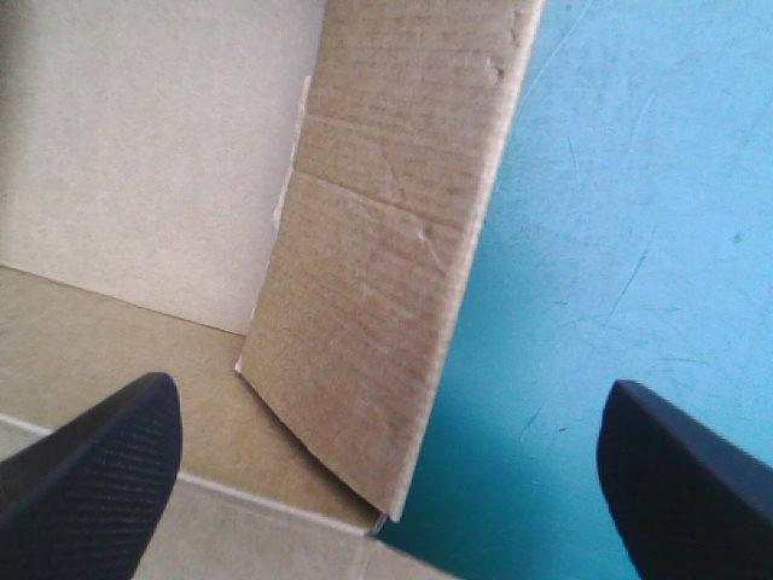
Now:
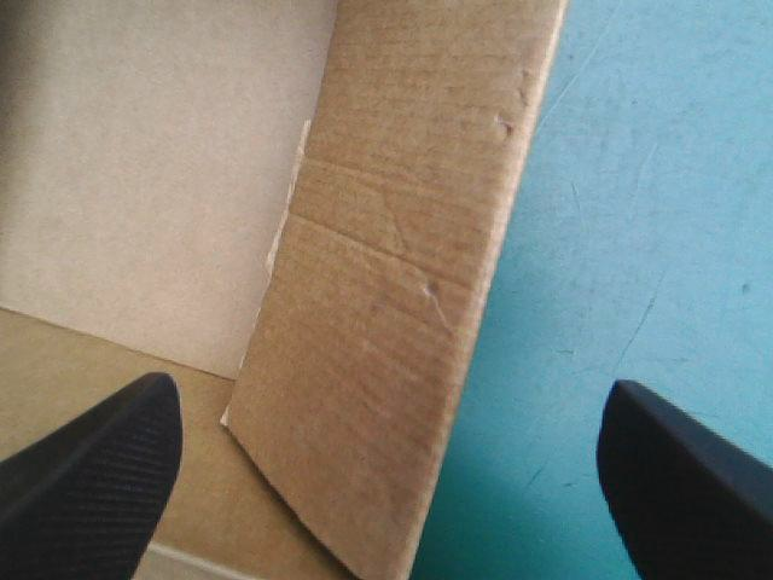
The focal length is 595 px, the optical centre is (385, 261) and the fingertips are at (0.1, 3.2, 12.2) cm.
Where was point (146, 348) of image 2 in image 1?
[153, 305]
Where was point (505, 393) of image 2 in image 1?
[501, 343]
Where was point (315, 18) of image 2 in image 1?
out of view
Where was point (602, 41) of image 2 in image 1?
out of view
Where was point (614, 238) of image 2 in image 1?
[609, 191]
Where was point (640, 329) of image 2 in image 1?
[633, 280]
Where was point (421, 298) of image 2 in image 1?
[417, 242]
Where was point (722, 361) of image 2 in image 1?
[713, 310]
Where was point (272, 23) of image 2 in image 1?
out of view
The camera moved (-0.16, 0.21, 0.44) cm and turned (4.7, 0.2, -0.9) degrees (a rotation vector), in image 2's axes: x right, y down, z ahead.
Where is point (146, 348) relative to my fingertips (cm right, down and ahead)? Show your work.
In image 1: (153, 305)
Lens distortion: small
Corrected for the turn = (153, 305) rotated by (-4.7, -0.2, 0.9) degrees = (147, 351)
Shift in y = 351 - 348 = 3 px, too small to triangulate
Estimated depth ~ 26.4 cm
Right of the camera = (x - centre x) * depth / focal length = (146 - 385) * 26.4 / 595 = -10.6 cm
Down from the camera = (y - centre y) * depth / focal length = (348 - 261) * 26.4 / 595 = 3.9 cm
Offset = (right, down, depth) - fingertips = (-10.6, 3.9, 26.4) - (0.1, 3.2, 12.2) = (-10.7, 0.7, 14.2) cm
Would the fingertips close on that exact spot? no
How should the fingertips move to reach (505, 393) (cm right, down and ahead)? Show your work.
In image 1: (501, 343)
Lens distortion: small
Corrected for the turn = (501, 343) rotated by (-4.7, -0.2, 0.9) degrees = (499, 395)
Shift in x = 499 - 505 = -6 px, too small to triangulate
Estimated depth ~ 25.0 cm
Right of the camera = (x - centre x) * depth / focal length = (505 - 385) * 25.0 / 595 = 5.0 cm
Down from the camera = (y - centre y) * depth / focal length = (393 - 261) * 25.0 / 595 = 5.5 cm
Offset = (right, down, depth) - fingertips = (5.0, 5.5, 25.0) - (0.1, 3.2, 12.2) = (4.9, 2.3, 12.8) cm
Would the fingertips close on that exact spot? no
